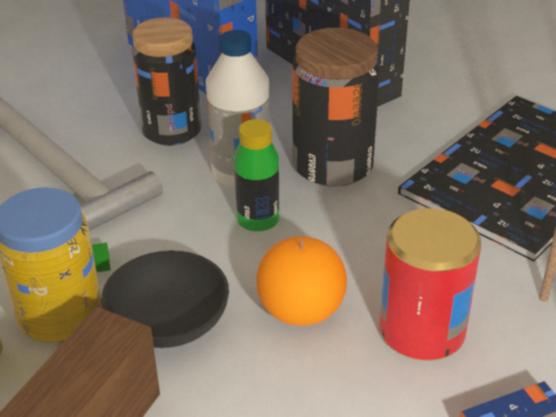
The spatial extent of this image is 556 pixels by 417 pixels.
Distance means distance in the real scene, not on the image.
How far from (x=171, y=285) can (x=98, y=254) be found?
79mm

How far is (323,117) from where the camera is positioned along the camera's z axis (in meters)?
0.895

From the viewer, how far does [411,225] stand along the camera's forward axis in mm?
732

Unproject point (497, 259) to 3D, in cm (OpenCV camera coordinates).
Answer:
(20.6, 4.8, 86.4)

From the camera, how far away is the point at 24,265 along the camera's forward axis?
0.725 metres

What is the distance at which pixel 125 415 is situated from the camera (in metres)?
0.695

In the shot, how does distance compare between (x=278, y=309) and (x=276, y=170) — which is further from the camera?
(x=276, y=170)

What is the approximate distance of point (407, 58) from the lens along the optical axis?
3.795ft

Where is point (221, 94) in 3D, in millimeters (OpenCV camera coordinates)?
(-54, -110, 887)

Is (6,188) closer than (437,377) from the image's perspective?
No

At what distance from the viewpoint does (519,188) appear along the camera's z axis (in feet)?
3.054

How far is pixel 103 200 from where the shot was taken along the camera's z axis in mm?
897

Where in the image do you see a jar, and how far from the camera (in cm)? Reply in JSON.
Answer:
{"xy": [334, 106], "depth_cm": 88.4}

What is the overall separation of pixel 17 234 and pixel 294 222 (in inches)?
11.49

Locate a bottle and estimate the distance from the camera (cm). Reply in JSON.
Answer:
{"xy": [234, 100], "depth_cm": 88.6}

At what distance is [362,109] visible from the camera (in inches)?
35.26

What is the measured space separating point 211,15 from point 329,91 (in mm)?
211

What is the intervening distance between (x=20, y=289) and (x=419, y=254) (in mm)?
321

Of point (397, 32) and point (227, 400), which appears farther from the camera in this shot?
point (397, 32)
